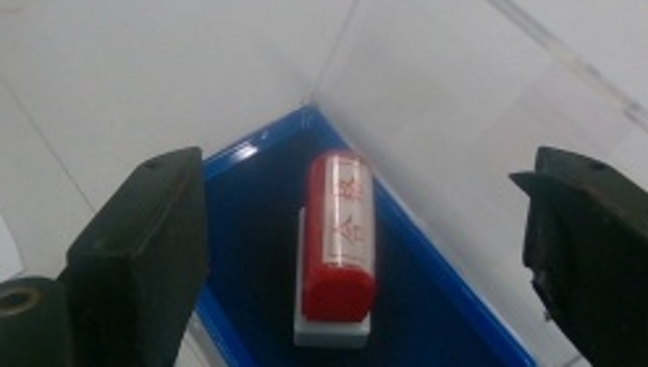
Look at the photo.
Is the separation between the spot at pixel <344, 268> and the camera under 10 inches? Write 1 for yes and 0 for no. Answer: 1
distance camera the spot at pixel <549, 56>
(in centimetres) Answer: approx. 17.9 centimetres
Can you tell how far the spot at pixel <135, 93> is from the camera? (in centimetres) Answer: approx. 25.6 centimetres
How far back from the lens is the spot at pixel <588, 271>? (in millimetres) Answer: approx. 86 millimetres
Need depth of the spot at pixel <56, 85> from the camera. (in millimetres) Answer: approx. 256 millimetres
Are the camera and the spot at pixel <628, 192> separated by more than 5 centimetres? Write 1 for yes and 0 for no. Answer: 1
